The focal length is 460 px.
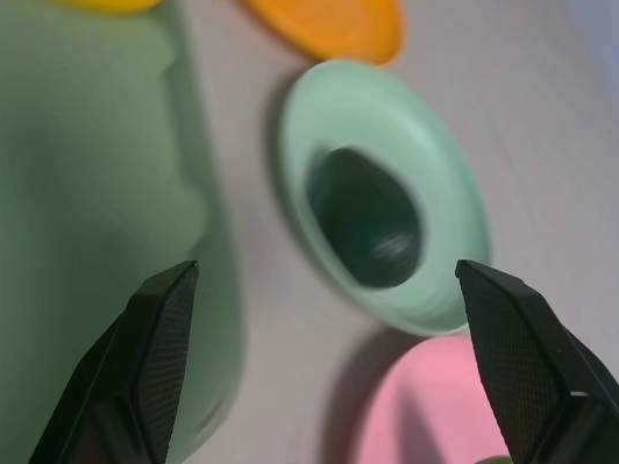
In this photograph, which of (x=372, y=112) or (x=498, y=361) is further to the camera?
(x=372, y=112)

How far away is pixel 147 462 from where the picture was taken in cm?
8.6

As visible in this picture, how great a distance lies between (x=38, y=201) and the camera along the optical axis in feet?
0.578

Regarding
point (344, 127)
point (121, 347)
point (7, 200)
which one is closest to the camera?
point (121, 347)

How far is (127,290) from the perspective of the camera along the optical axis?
18.6 cm

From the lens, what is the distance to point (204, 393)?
19.2 centimetres

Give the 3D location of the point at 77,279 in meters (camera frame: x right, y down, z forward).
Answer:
(-0.091, 0.019, 0.175)

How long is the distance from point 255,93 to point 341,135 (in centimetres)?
6.4

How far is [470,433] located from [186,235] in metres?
0.214

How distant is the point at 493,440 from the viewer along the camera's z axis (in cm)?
29.5

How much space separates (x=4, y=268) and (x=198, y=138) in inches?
4.38

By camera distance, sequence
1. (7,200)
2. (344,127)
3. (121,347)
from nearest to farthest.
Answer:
(121,347)
(7,200)
(344,127)

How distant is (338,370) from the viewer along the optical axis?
24.3 centimetres

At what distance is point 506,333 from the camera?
0.332 ft

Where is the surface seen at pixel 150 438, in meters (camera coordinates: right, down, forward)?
(-0.030, 0.039, 0.084)

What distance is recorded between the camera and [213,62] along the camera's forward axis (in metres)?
0.262

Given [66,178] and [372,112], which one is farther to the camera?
[372,112]

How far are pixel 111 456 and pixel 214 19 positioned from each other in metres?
0.260

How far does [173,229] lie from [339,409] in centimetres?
12.5

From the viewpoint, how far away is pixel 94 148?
0.198 m

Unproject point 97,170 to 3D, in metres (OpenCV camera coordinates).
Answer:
(-0.092, -0.027, 0.195)

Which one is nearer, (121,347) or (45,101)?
(121,347)
